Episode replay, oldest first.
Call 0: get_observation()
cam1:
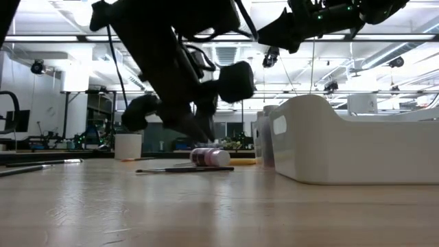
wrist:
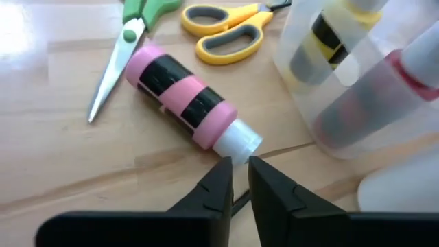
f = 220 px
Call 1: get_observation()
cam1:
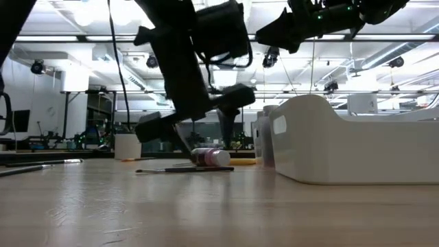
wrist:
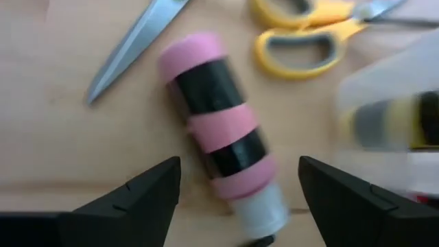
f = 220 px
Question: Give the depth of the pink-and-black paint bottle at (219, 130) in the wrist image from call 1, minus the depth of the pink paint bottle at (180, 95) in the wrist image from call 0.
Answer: -1.4 inches

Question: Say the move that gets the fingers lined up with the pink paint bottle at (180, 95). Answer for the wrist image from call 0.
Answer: left 1.4 inches, up 1.0 inches

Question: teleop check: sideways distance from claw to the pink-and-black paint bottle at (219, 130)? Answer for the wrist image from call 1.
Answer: left 0.4 inches

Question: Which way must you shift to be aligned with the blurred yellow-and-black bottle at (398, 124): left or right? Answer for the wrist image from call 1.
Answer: right

